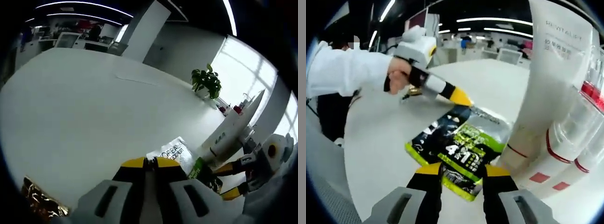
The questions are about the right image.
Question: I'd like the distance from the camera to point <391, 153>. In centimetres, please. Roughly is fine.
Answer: Looks like 13 centimetres.

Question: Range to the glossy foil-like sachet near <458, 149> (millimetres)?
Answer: Somewhere near 137 millimetres.

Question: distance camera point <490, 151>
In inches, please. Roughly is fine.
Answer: 5 inches from the camera.

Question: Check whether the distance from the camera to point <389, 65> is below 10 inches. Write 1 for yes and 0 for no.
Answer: 1

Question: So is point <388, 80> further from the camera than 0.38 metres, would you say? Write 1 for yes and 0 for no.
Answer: 0

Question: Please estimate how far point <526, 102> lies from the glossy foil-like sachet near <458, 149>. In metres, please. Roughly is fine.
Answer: approx 0.10 metres

